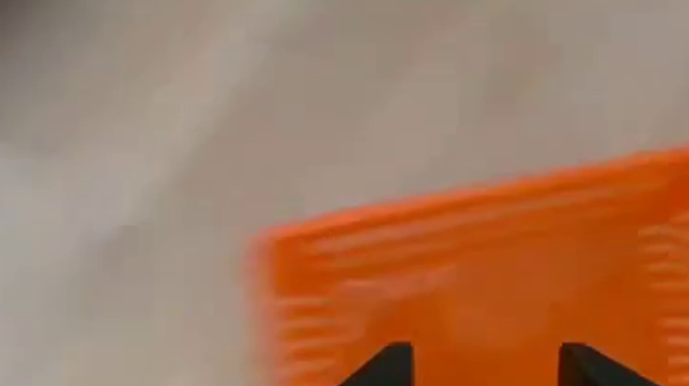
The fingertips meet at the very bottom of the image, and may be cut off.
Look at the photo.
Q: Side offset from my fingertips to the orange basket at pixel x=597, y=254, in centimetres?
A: Right: 5.0 centimetres.
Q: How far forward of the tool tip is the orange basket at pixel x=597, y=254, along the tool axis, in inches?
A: 4.5 inches.
